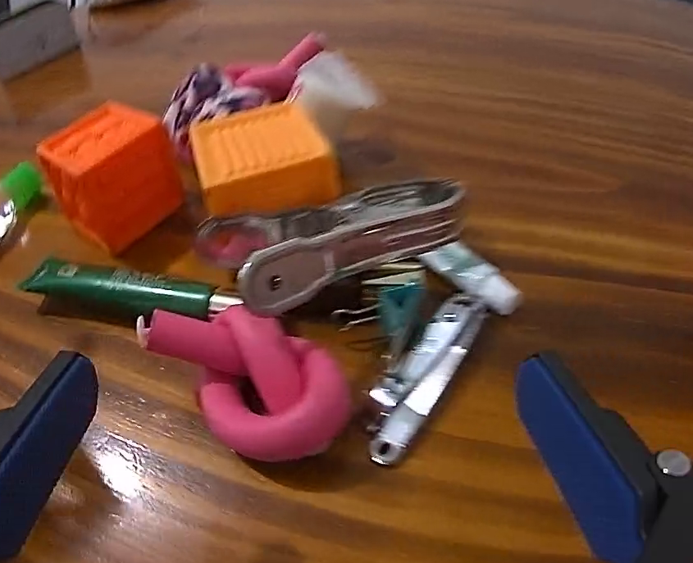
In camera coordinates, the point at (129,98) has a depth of 36.0 cm.
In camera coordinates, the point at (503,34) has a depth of 41.4 cm.
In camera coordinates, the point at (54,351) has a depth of 19.6 cm.
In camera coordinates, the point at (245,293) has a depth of 15.3 cm.
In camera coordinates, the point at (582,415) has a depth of 8.7 cm.
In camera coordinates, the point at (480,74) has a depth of 35.4 cm.
